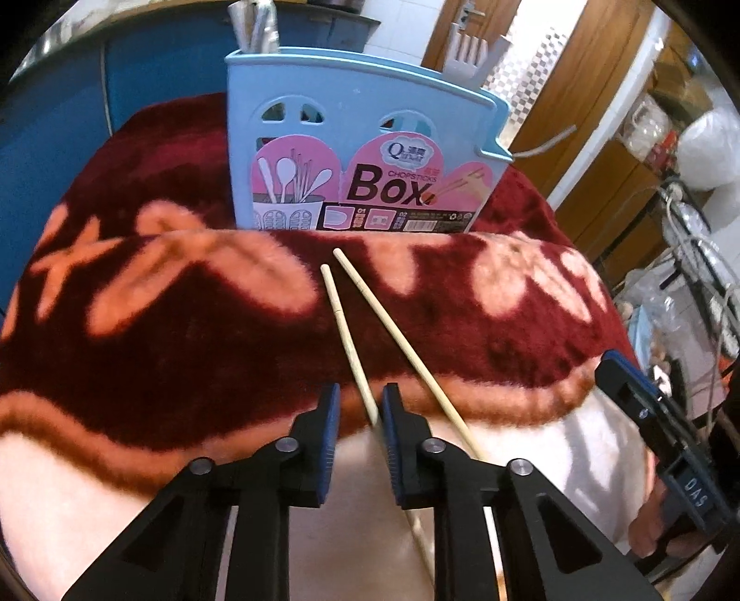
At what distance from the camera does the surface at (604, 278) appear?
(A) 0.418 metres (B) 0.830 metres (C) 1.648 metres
(A) 0.418 metres
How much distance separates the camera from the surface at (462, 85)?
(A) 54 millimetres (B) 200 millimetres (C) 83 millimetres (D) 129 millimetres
(D) 129 millimetres
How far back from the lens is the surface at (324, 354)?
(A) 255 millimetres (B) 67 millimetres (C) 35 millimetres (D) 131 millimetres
(D) 131 millimetres
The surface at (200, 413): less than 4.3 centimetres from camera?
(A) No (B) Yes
(A) No
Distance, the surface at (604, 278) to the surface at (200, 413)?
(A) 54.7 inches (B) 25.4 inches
(B) 25.4 inches
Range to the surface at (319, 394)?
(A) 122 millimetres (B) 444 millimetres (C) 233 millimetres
(A) 122 millimetres
